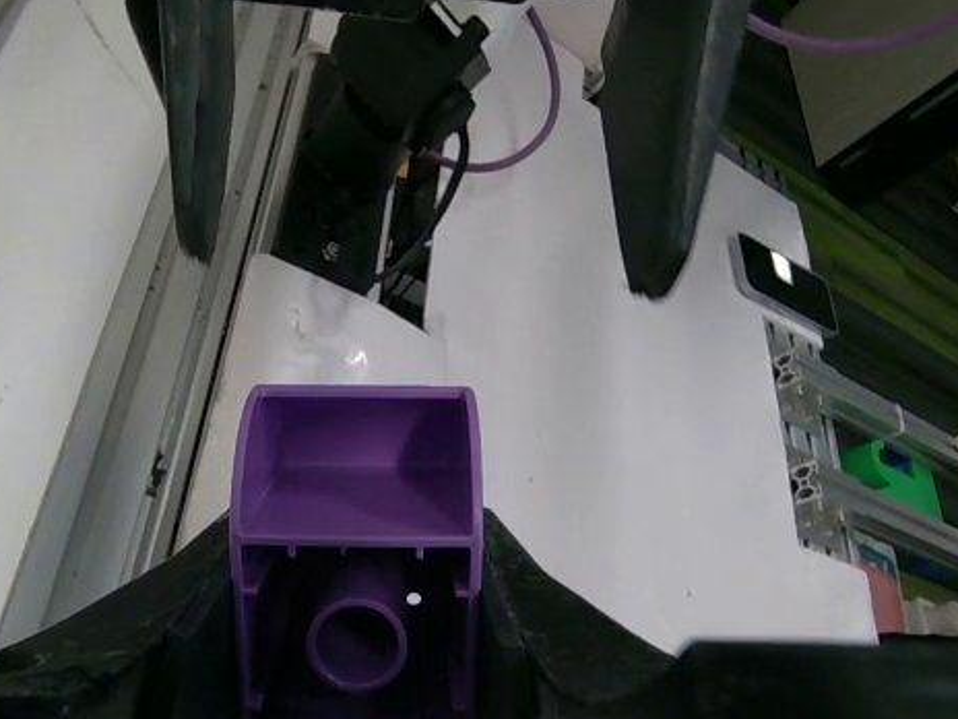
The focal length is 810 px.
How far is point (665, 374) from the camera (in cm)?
68.3
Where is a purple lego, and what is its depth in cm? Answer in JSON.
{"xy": [356, 488], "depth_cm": 12.9}
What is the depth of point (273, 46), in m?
0.613
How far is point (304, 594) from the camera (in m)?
0.096
